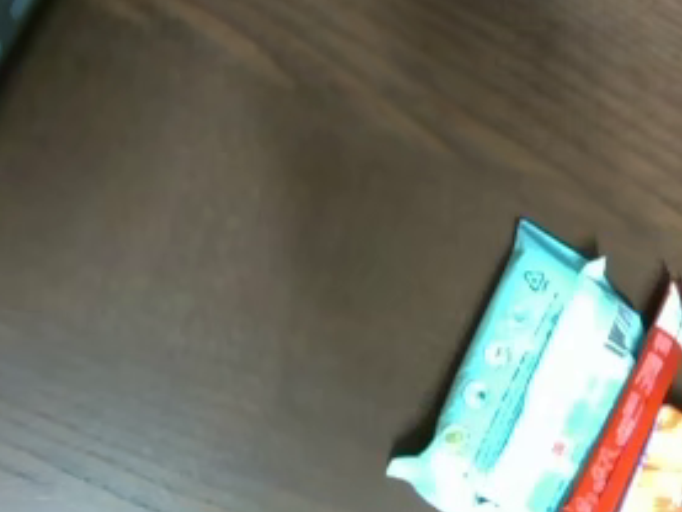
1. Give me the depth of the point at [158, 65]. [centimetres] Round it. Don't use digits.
Thirty-five centimetres
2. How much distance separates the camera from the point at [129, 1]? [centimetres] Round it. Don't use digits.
Thirty-five centimetres
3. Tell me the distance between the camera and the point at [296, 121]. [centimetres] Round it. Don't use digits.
Thirty-five centimetres
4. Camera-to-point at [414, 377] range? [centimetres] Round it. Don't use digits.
Thirty-four centimetres
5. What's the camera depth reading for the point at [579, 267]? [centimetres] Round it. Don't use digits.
Thirty-four centimetres
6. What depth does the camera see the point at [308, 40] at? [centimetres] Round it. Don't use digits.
Thirty-six centimetres
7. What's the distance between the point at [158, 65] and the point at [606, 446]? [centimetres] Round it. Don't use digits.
Twenty-four centimetres
